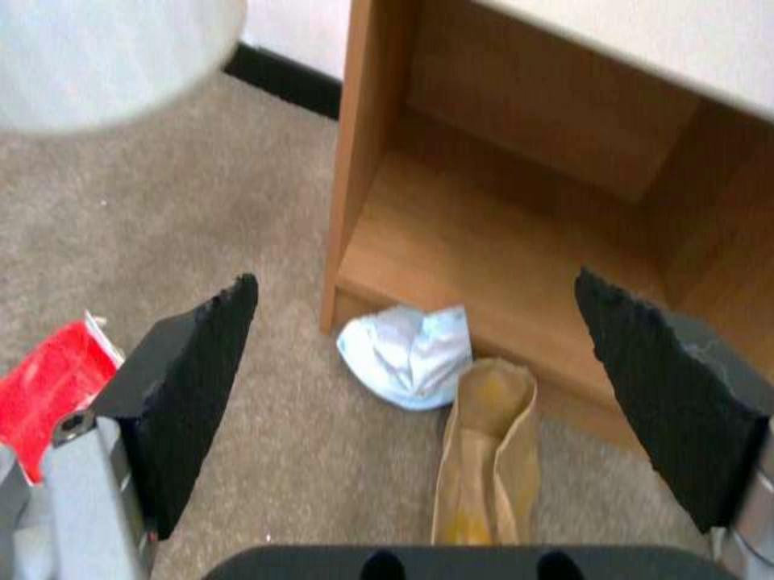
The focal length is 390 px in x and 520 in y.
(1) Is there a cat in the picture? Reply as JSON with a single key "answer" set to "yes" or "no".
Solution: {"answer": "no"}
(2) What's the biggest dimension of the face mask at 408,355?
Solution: about 12.9 centimetres
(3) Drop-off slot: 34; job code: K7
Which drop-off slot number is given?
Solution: The drop-off slot is number 34.
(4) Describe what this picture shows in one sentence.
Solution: A robot gripper with black fingers is held over a carpeted floor, where a crumpled pale item, a brown paper bag and a red crumpled item lie near an empty wooden shelf unit.
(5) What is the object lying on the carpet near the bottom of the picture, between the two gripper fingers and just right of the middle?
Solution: It is a brown paper bag.
